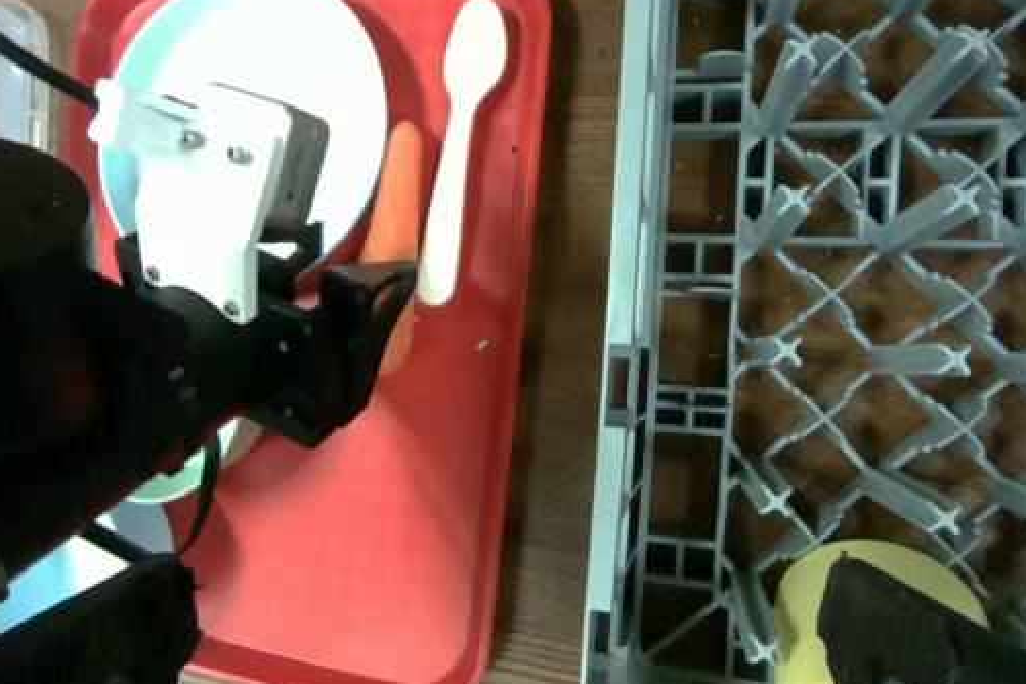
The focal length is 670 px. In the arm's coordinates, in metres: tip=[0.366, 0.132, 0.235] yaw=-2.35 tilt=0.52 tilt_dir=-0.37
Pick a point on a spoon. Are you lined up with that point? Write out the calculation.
Spoon: pixel (478, 39)
Spot straight below the gripper: (597, 460)
Gap right in the image ≈ -0.069 m
Gap up in the image ≈ 0.201 m
Image right, in the arm's axes = (cos(yaw), sin(yaw)) = (cos(-2.35), sin(-2.35)) = (-0.703, -0.711)
Image up, in the arm's axes = (-sin(yaw), cos(yaw)) = (0.711, -0.703)
Move = gap right × image right + gap up × image up = -0.069 × (-0.703, -0.711) + 0.201 × (0.711, -0.703) = (0.191, -0.092) m
New position = tip + move = (0.366, 0.132) + (0.191, -0.092) = (0.557, 0.040) m
Distance to move = √(0.191² + (-0.092)²) = 0.212 m
Lined up (within 0.02 m)? 0.212 ≥ 0.02, so no
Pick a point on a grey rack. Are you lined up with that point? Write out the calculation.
Grey rack: pixel (697, 662)
Spot straight below the gripper: (597, 460)
Gap right in the image ≈ 0.038 m
Gap up in the image ≈ -0.103 m
Image right, in the arm's axes = (cos(yaw), sin(yaw)) = (cos(-2.35), sin(-2.35)) = (-0.703, -0.711)
Image up, in the arm's axes = (-sin(yaw), cos(yaw)) = (0.711, -0.703)
Move = gap right × image right + gap up × image up = 0.038 × (-0.703, -0.711) + (-0.103) × (0.711, -0.703) = (-0.100, 0.045) m
New position = tip + move = (0.366, 0.132) + (-0.100, 0.045) = (0.266, 0.177) m
Distance to move = √((-0.100)² + 0.045²) = 0.110 m
Lined up (within 0.02 m)? 0.110 ≥ 0.02, so no
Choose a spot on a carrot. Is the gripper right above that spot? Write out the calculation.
Carrot: pixel (392, 244)
Spot straight below the gripper: (597, 460)
Gap right in the image ≈ -0.110 m
Gap up in the image ≈ 0.095 m
Image right, in the arm's axes = (cos(yaw), sin(yaw)) = (cos(-2.35), sin(-2.35)) = (-0.703, -0.711)
Image up, in the arm's axes = (-sin(yaw), cos(yaw)) = (0.711, -0.703)
Move = gap right × image right + gap up × image up = -0.110 × (-0.703, -0.711) + 0.095 × (0.711, -0.703) = (0.145, 0.011) m
New position = tip + move = (0.366, 0.132) + (0.145, 0.011) = (0.511, 0.143) m
Distance to move = √(0.145² + 0.011²) = 0.145 m
Lined up (within 0.02 m)? 0.145 ≥ 0.02, so no
